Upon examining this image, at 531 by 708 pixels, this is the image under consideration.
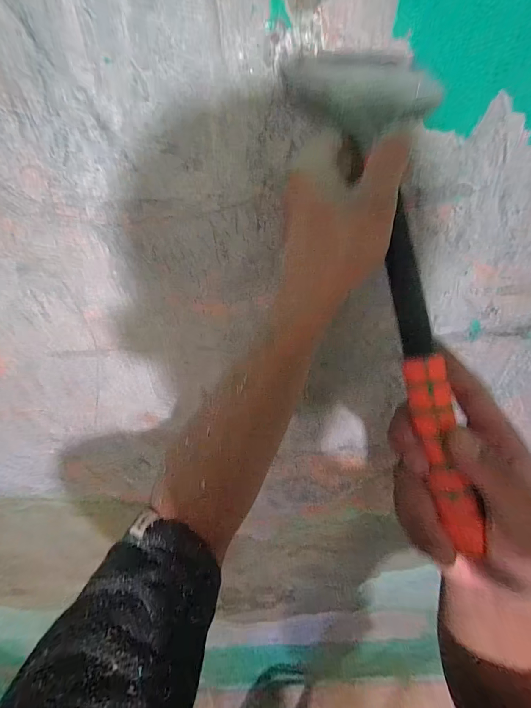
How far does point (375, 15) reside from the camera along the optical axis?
0.622 feet

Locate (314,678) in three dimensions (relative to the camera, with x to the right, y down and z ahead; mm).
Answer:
(233, 1540, 1536)

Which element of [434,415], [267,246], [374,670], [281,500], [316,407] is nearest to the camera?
[434,415]

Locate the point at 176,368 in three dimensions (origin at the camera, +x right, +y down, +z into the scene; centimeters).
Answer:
(-10.5, 1.6, 36.4)

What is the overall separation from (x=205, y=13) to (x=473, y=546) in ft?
1.18

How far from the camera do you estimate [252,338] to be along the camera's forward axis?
33.3 centimetres

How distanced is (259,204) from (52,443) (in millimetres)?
428

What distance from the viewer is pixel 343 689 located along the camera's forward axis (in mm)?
1498

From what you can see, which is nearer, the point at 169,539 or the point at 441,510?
the point at 441,510

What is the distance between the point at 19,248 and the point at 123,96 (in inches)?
6.38

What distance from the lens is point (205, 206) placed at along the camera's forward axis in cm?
25.6

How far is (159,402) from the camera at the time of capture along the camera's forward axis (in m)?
0.40

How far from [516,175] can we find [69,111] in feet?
1.16

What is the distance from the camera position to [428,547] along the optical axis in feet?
0.62

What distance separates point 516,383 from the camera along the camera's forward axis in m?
0.40

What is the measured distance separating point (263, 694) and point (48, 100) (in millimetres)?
2203

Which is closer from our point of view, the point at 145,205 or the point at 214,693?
the point at 145,205

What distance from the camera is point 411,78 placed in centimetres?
19.9

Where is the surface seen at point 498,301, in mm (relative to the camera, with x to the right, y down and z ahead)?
(242, -56, 322)

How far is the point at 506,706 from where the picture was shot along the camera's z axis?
279mm

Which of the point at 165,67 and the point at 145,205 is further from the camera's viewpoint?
the point at 145,205

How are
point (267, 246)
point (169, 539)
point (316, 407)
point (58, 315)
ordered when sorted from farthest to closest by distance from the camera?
1. point (316, 407)
2. point (58, 315)
3. point (267, 246)
4. point (169, 539)

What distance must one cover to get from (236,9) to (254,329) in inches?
9.36
